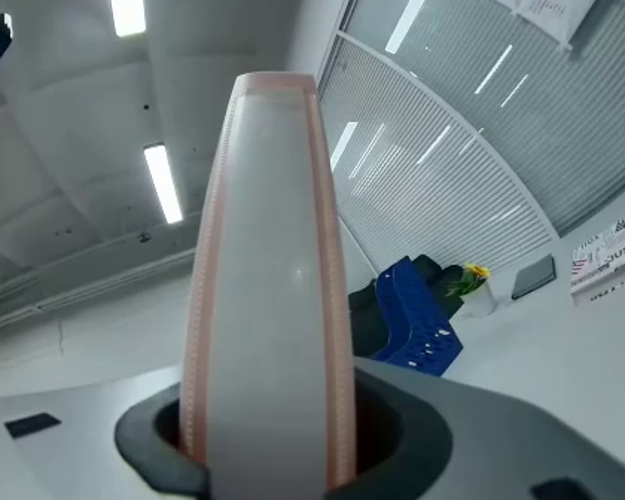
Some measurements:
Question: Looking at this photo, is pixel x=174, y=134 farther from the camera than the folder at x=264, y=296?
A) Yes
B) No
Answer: A) Yes

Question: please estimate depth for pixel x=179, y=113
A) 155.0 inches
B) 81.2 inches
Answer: B) 81.2 inches

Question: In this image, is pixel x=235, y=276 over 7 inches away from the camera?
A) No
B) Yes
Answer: A) No

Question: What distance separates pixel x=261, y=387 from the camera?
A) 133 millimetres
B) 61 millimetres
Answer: B) 61 millimetres

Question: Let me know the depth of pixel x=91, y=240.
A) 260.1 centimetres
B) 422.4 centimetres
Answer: A) 260.1 centimetres

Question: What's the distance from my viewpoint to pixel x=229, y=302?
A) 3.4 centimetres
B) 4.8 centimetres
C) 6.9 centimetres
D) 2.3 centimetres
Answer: C) 6.9 centimetres

